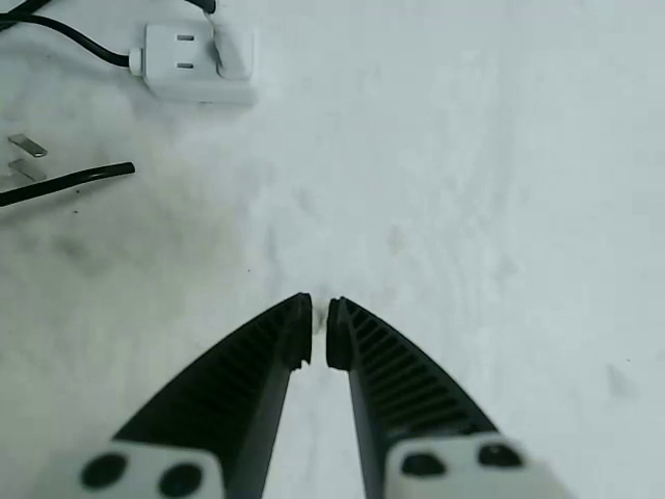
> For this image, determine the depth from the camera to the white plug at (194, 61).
7.7 inches.
